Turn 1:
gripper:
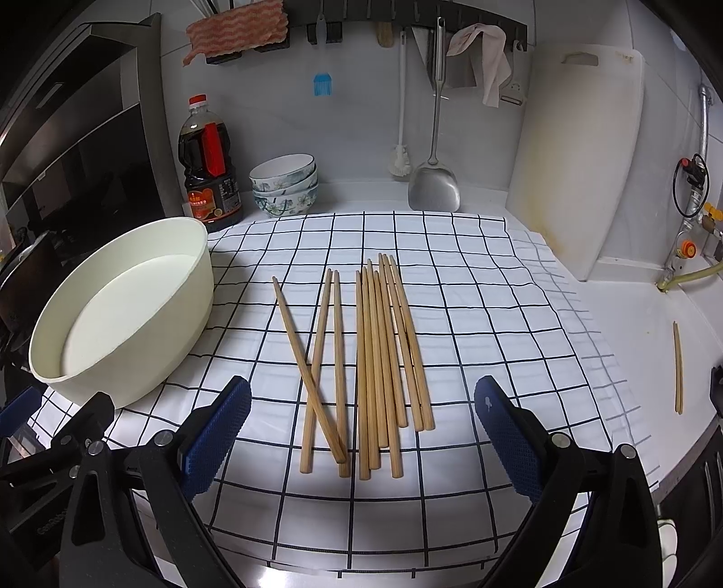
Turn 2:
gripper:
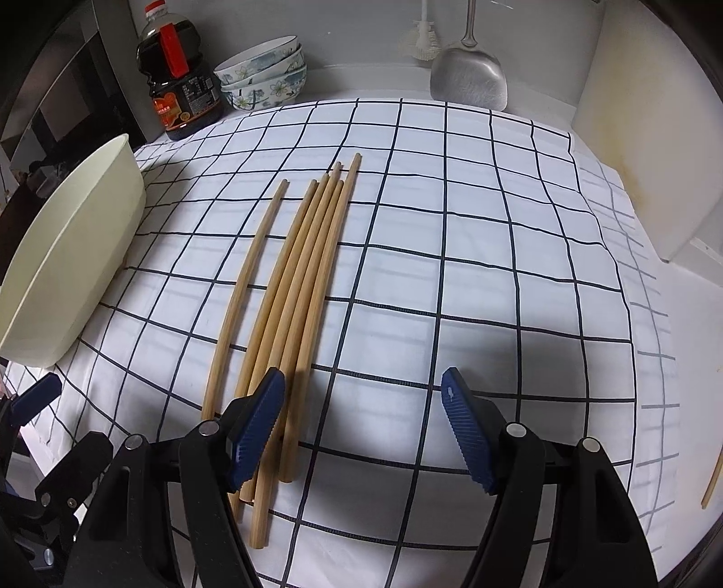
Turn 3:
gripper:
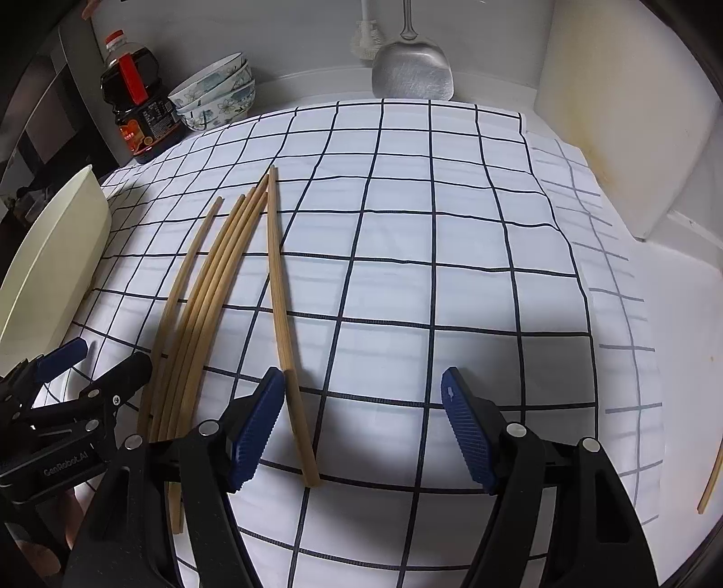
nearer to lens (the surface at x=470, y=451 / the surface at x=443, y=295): the surface at x=470, y=451
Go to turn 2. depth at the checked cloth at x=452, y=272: 6.2 in
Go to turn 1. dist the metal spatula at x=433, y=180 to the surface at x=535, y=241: 8.0 in
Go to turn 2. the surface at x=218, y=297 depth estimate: 6.2 in
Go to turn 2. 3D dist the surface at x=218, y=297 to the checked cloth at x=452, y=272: 5.7 in
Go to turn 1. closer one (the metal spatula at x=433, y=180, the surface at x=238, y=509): the surface at x=238, y=509
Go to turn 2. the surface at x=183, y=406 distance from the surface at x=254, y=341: 2.4 in
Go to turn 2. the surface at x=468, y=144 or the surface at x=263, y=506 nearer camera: the surface at x=263, y=506
